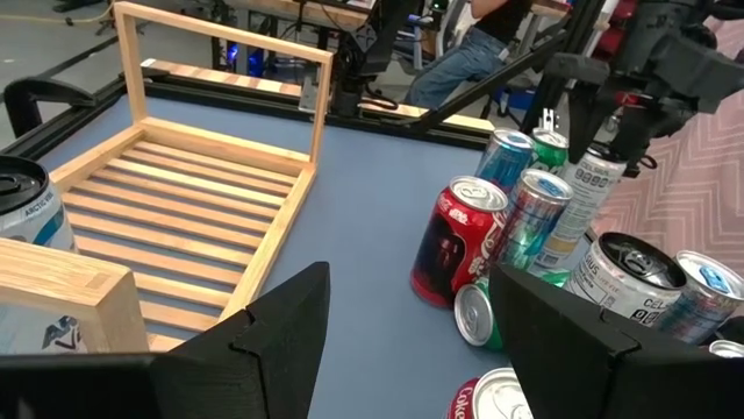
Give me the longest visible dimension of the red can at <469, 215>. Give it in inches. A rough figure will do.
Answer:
~5 inches
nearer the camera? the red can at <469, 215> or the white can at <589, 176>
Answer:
the red can
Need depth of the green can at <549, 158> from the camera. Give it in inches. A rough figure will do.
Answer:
~19 inches
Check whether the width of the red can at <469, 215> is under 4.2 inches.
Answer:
yes
